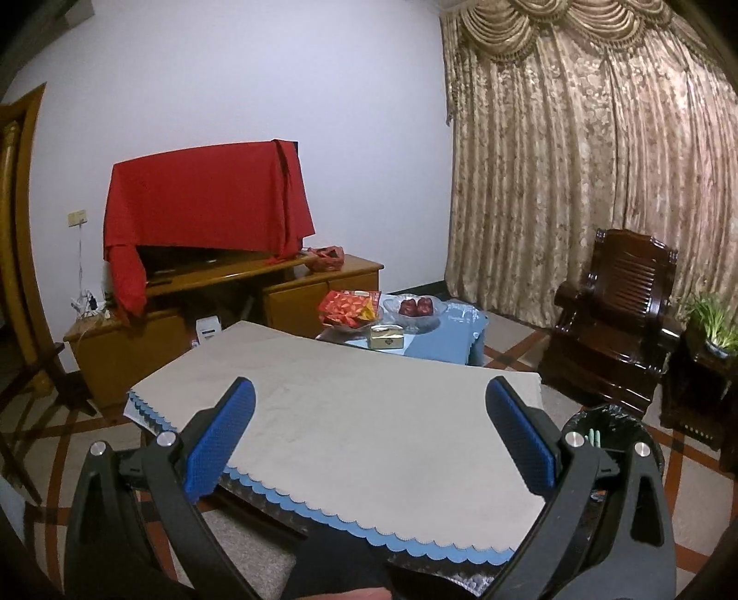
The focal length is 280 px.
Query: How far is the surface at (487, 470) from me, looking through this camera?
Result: approximately 50.1 cm
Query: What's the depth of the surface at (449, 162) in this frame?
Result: approximately 265.1 cm
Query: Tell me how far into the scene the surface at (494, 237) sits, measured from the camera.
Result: approximately 247.3 cm
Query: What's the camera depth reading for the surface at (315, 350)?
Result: approximately 102.9 cm
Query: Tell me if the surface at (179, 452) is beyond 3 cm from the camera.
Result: yes
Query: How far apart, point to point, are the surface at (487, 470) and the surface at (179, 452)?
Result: approximately 62.4 cm
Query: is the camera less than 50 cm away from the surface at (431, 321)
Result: no
